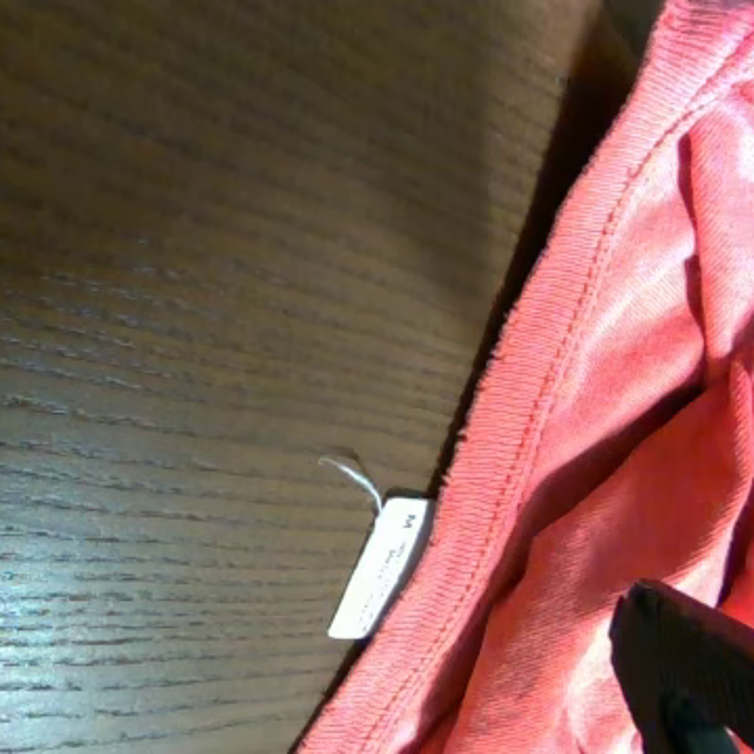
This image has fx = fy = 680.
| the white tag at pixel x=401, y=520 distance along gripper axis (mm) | 37 |
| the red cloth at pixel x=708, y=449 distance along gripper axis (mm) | 44 |
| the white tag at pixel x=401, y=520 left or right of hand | right |
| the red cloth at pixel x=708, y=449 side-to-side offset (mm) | right: 84 |
